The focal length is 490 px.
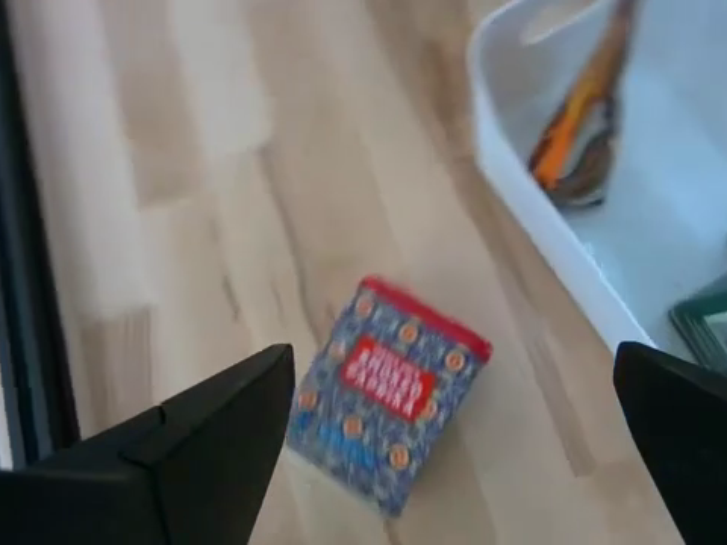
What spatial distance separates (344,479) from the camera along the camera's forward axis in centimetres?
19.5

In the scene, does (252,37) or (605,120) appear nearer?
(605,120)

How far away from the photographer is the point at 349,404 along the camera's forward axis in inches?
7.99

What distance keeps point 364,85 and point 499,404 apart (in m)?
0.193

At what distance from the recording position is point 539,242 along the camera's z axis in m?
0.240

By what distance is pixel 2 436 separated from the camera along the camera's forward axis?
24.9cm

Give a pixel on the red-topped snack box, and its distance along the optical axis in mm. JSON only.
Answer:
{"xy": [383, 389], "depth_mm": 203}

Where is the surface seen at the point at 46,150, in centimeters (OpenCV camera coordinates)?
(-18.3, -7.1, 30.2)

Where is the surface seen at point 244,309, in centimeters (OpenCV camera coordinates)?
(-6.1, 1.9, 26.4)

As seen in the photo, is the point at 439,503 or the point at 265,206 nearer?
the point at 439,503

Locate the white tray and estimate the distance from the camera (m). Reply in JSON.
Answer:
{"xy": [559, 241], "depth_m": 0.209}

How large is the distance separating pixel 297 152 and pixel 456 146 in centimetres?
8.9

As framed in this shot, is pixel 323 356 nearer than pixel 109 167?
Yes

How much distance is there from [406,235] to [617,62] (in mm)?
127

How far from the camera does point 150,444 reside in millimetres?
66

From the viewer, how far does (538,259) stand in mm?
250

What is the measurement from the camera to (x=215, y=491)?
0.076m

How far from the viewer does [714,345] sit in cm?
20.0

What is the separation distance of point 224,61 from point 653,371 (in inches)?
11.55
